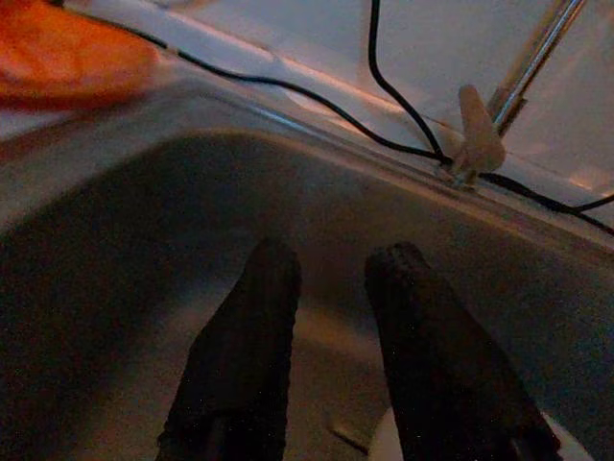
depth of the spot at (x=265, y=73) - 37.8 cm
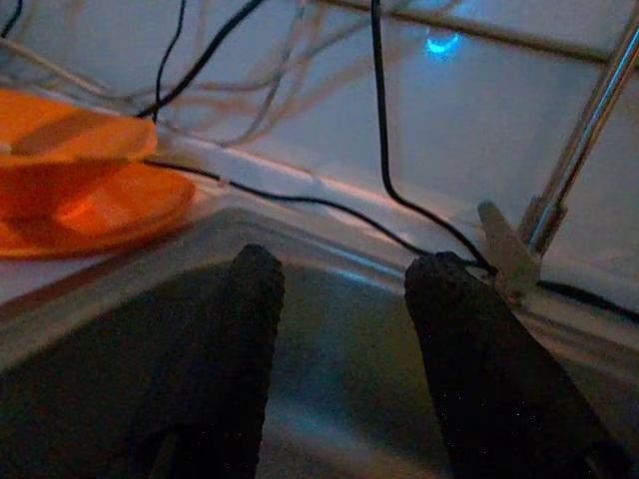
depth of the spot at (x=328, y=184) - 43.1 cm
